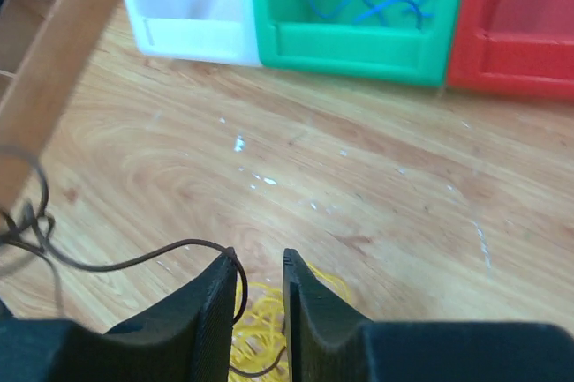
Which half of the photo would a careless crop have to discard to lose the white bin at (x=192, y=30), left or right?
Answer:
left
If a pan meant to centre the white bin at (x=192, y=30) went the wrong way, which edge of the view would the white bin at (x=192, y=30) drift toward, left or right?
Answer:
left
